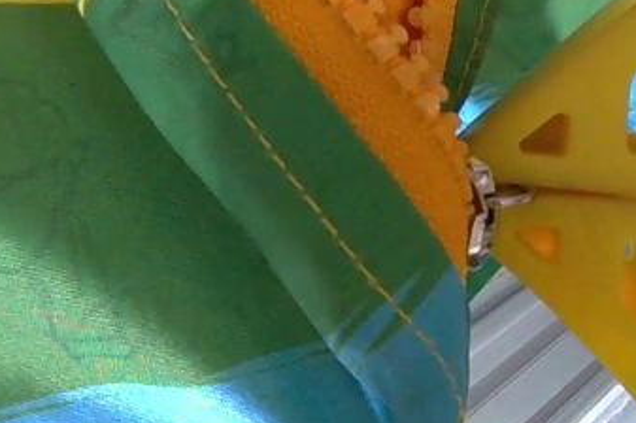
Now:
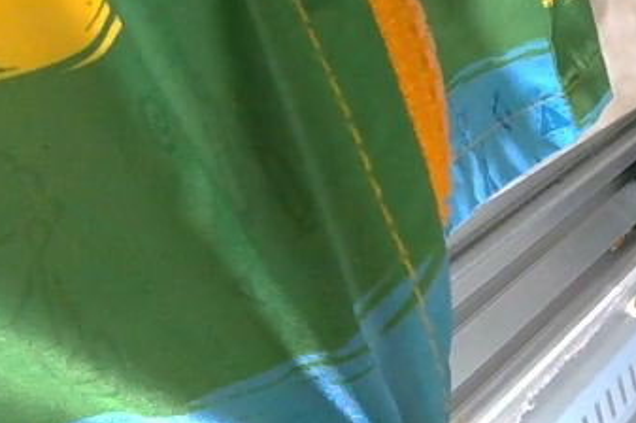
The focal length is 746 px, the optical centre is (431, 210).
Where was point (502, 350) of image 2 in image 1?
[544, 410]
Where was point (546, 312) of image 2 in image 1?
[589, 371]
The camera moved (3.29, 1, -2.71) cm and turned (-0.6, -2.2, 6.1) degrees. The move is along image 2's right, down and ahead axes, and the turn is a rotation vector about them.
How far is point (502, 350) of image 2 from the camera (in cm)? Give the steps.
Match in image 1: (544, 410)
Lens distortion: small
With the camera's turn undone = (544, 410) rotated by (0.6, 2.2, -6.1) degrees = (593, 388)
Parallax in x = 593 - 502 = 91 px
Pixels from centre = 593 - 431 = 162 px
Depth = (focal length · move right - pixels from centre · move ahead) / parallax = (746 · 3.29 - 162 · (-2.71)) / 91 = (2454.34 - (-439.02)) / 91 = 2893.36 / 91 = 31.8 cm
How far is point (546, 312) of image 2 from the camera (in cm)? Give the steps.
Match in image 1: (589, 371)
Lens distortion: small
With the camera's turn undone = (589, 371) rotated by (0.6, 2.2, -6.1) degrees = (635, 345)
Parallax in x = 635 - 546 = 89 px
Pixels from centre = 635 - 431 = 204 px
Depth = (focal length · move right - pixels from centre · move ahead) / parallax = (746 · 3.29 - 204 · (-2.71)) / 89 = (2454.34 - (-552.84)) / 89 = 3007.18 / 89 = 33.8 cm
